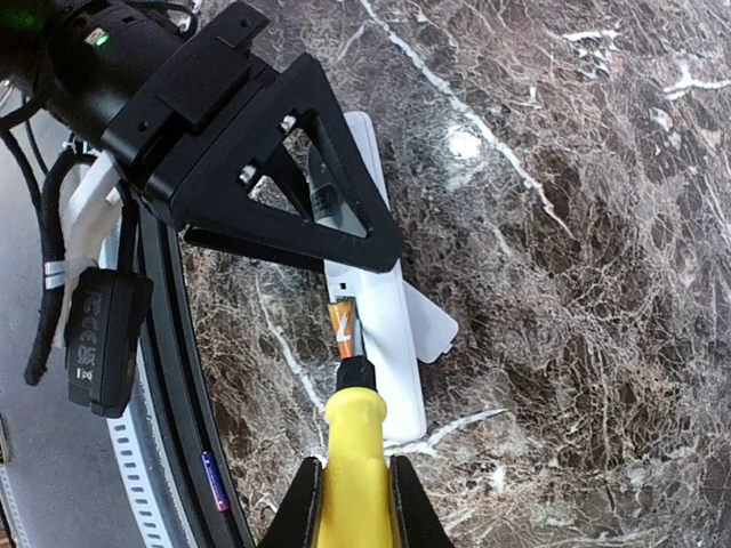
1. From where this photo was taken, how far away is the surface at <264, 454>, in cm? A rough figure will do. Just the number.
23
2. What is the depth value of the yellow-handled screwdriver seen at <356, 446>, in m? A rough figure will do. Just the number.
0.09
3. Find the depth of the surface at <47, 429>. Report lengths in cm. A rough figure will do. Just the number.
31
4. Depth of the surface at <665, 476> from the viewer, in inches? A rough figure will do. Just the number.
6
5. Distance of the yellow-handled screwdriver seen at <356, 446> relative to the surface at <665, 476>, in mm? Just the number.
190
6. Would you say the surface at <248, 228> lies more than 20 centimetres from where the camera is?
Nope
